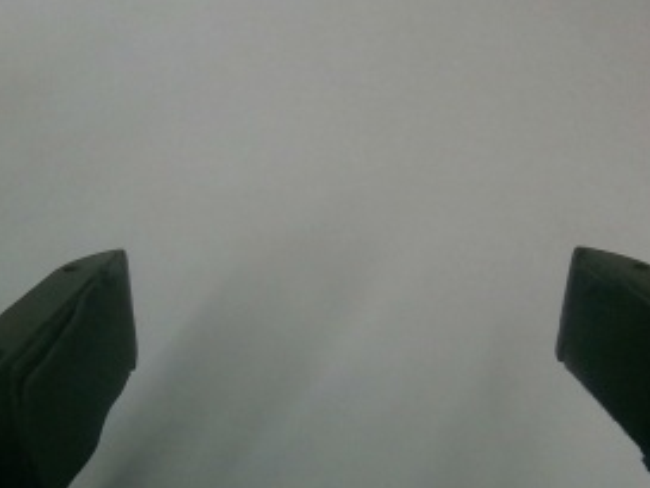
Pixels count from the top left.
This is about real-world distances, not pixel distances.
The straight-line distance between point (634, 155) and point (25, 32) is 223mm.
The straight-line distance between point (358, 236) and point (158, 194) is 62mm.
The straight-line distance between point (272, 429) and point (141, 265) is 57mm.
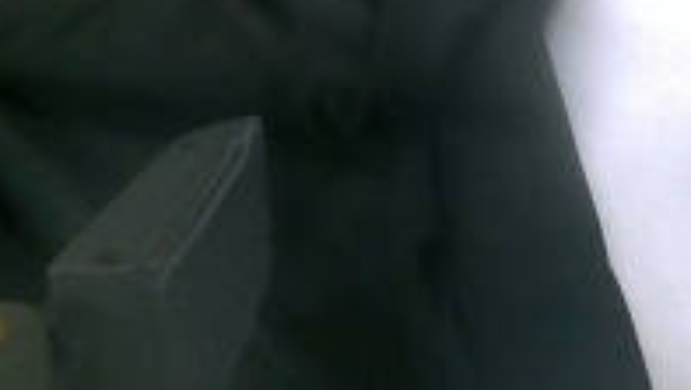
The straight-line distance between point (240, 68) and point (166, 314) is 145mm.
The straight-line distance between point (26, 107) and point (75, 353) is 160mm.
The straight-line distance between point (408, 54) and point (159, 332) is 141mm.
